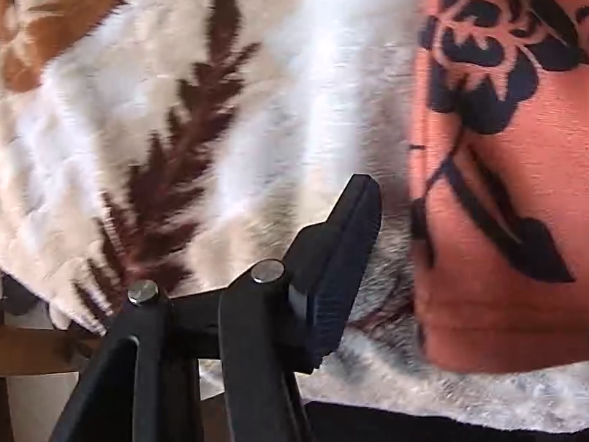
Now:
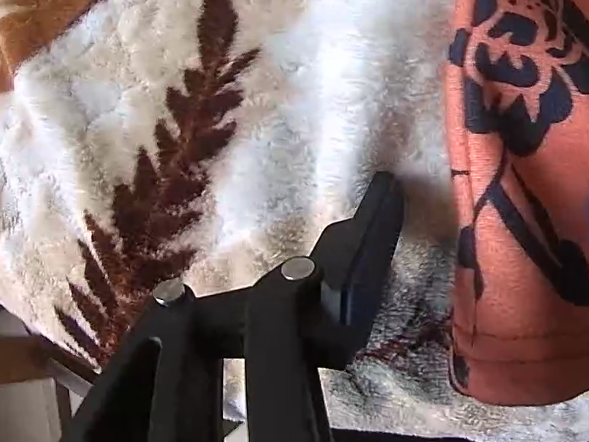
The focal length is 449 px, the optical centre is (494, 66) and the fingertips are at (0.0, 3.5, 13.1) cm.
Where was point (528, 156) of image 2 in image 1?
[492, 134]
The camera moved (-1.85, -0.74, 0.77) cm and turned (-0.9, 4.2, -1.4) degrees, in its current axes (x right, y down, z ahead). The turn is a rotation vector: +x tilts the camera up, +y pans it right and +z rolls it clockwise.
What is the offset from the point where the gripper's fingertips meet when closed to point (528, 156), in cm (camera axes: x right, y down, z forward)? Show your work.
Match in image 1: (492, 134)
Lens distortion: small
Without the rotation = (492, 134) rotated by (0.9, -4.2, 1.4) degrees = (457, 127)
Parallax in x = 457 - 528 = -71 px
Pixels from centre = 457 - 494 = -37 px
Depth = (focal length * move right - pixels from centre * move ahead) / parallax = (449 * (-1.85) - (-37) * 0.77) / (-71) = (-830.65 - (-28.49)) / (-71) = -802.16 / (-71) = 11.3 cm
Right of the camera = (x - centre x) * depth / focal length = (528 - 494) * 11.3 / 449 = 0.9 cm
Down from the camera = (y - centre y) * depth / focal length = (156 - 66) * 11.3 / 449 = 2.3 cm
Offset = (right, down, depth) - fingertips = (0.9, 2.3, 11.3) - (0.0, 3.5, 13.1) = (0.9, -1.2, -1.8) cm
Between the fingers? maybe
